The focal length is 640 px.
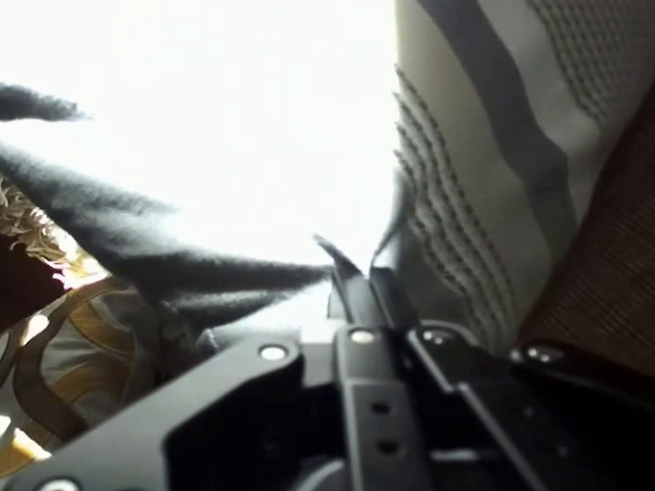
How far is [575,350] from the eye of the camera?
12.7 centimetres

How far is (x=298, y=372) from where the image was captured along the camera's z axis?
0.394ft

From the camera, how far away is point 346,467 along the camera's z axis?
0.09 metres

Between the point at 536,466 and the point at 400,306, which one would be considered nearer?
the point at 536,466

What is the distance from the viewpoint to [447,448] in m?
0.11

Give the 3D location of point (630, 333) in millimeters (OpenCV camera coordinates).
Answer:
(165, 48, 380)

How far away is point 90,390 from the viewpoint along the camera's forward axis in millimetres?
406

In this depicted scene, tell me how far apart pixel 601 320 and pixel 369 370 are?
31.1 cm

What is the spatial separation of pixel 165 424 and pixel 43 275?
0.57 metres

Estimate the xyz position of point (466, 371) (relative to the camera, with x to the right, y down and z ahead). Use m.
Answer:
(0.024, 0.023, 0.119)

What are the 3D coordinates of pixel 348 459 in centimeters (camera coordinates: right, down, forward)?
(0.3, 2.9, 8.8)

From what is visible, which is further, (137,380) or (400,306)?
(137,380)

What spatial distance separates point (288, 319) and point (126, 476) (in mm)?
85

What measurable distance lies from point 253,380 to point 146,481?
29 millimetres

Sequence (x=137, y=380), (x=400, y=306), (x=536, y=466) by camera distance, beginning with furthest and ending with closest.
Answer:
1. (x=137, y=380)
2. (x=400, y=306)
3. (x=536, y=466)

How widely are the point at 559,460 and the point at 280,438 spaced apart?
0.05 m

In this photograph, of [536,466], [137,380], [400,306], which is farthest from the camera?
[137,380]

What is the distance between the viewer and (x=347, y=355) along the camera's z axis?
0.12 m

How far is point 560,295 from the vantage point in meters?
0.41

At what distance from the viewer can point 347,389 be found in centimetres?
10.5

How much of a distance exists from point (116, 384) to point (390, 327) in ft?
1.05

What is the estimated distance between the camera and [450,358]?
4.91 inches

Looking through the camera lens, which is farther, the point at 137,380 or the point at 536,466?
the point at 137,380
